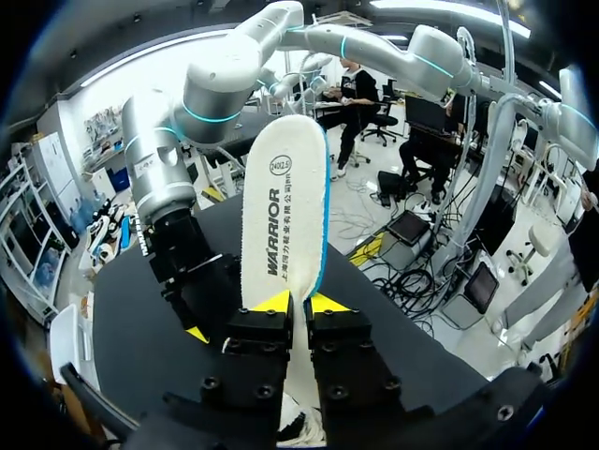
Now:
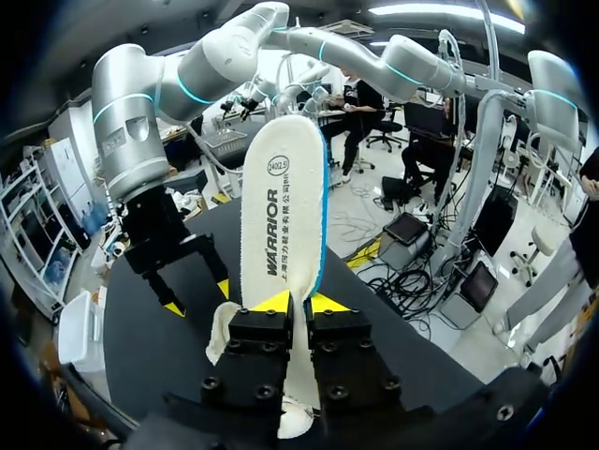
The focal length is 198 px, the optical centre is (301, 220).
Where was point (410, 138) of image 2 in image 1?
[410, 133]
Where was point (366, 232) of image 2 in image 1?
[364, 230]
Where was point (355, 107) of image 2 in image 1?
[353, 100]
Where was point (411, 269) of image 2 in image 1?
[412, 269]
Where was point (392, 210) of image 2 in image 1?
[389, 206]
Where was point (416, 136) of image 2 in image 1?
[417, 131]
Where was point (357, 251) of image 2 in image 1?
[356, 249]
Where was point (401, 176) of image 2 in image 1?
[398, 172]
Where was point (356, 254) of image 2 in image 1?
[354, 252]
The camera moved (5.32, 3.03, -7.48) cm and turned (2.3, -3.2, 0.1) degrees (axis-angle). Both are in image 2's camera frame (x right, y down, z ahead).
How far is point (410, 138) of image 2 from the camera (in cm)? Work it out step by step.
Match in image 1: (410, 133)
Lens distortion: too large to triangulate
Depth by eye: about 142.0 cm
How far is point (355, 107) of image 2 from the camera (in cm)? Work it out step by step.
Match in image 1: (353, 100)
Lens distortion: too large to triangulate
Depth by eye: about 188.4 cm
